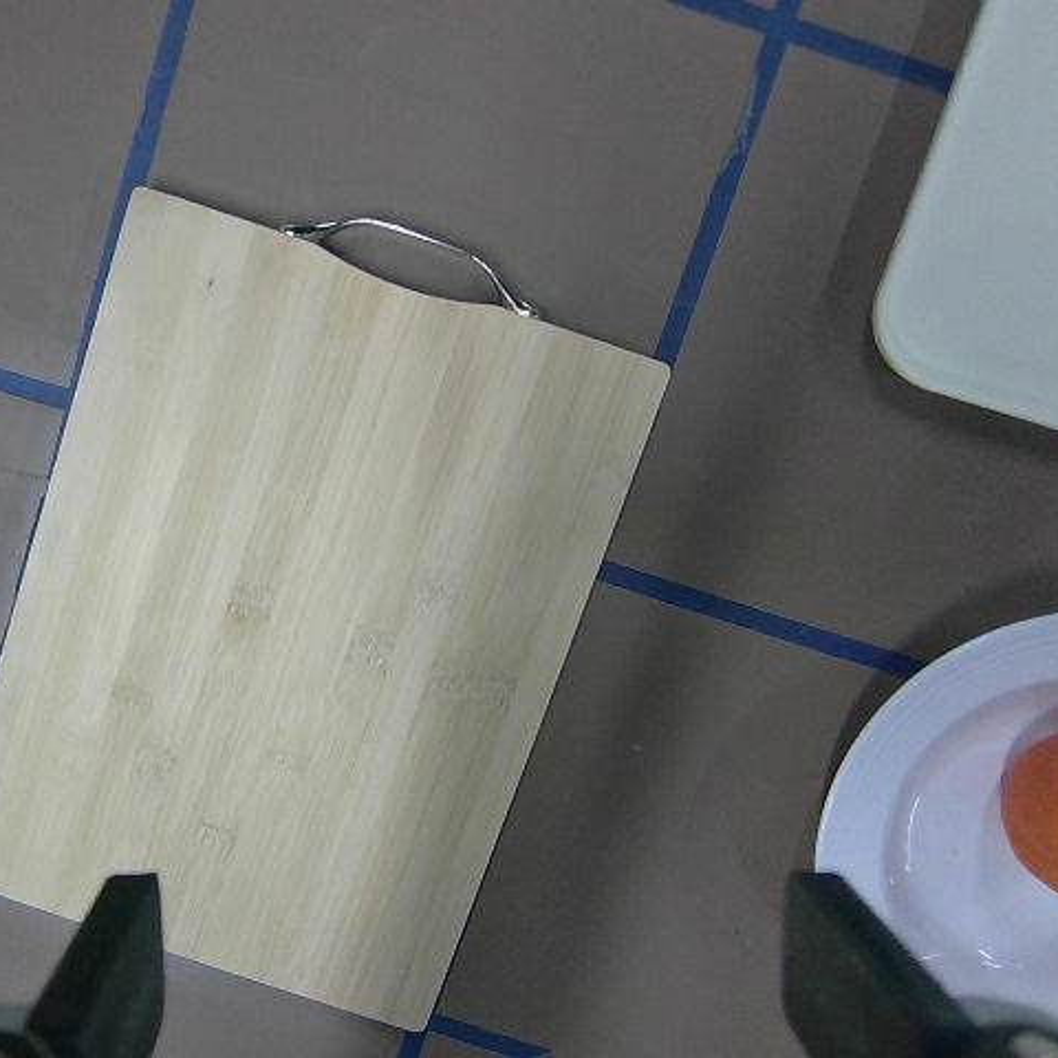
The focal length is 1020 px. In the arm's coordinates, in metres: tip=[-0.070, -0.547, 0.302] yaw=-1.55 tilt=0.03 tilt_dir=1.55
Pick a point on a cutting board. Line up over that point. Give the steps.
Cutting board: pixel (338, 494)
Going straight down, the gripper lands at: (439, 586)
Error right in the picture: about -0.044 m
Error up in the picture: about 0.042 m
Picture right, in the arm's axes = (cos(yaw), sin(yaw)) = (cos(-1.55), sin(-1.55)) = (0.021, -1.000)
Picture up, in the arm's axes = (-sin(yaw), cos(yaw)) = (1.000, 0.021)
Move = error right * picture right + error up * picture up = -0.044 * (0.021, -1.000) + 0.042 * (1.000, 0.021) = (0.041, 0.045) m
Goal = tip + move = (-0.070, -0.547) + (0.041, 0.045) = (-0.029, -0.502) m
Distance to move = sqrt(0.041^2 + 0.045^2) = 0.061 m
Already lined up (within 0.02 m)? 0.061 >= 0.02, so no
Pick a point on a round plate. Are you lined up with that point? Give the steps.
Round plate: pixel (911, 825)
Going straight down, the gripper lands at: (439, 586)
Error right in the picture: about 0.211 m
Error up in the picture: about -0.112 m
Picture right, in the arm's axes = (cos(yaw), sin(yaw)) = (cos(-1.55), sin(-1.55)) = (0.021, -1.000)
Picture up, in the arm's axes = (-sin(yaw), cos(yaw)) = (1.000, 0.021)
Move = error right * picture right + error up * picture up = 0.211 * (0.021, -1.000) + (-0.112) * (1.000, 0.021) = (-0.108, -0.213) m
Goal = tip + move = (-0.070, -0.547) + (-0.108, -0.213) = (-0.178, -0.760) m
Distance to move = sqrt((-0.108)^2 + (-0.213)^2) = 0.239 m
Lined up (within 0.02 m)? 0.239 >= 0.02, so no
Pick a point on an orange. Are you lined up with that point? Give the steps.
Orange: pixel (1043, 787)
Going straight down, the gripper lands at: (439, 586)
Error right in the picture: about 0.247 m
Error up in the picture: about -0.082 m
Picture right, in the arm's axes = (cos(yaw), sin(yaw)) = (cos(-1.55), sin(-1.55)) = (0.021, -1.000)
Picture up, in the arm's axes = (-sin(yaw), cos(yaw)) = (1.000, 0.021)
Move = error right * picture right + error up * picture up = 0.247 * (0.021, -1.000) + (-0.082) * (1.000, 0.021) = (-0.077, -0.249) m
Goal = tip + move = (-0.070, -0.547) + (-0.077, -0.249) = (-0.147, -0.796) m
Distance to move = sqrt((-0.077)^2 + (-0.249)^2) = 0.261 m
Lined up (within 0.02 m)? 0.261 >= 0.02, so no
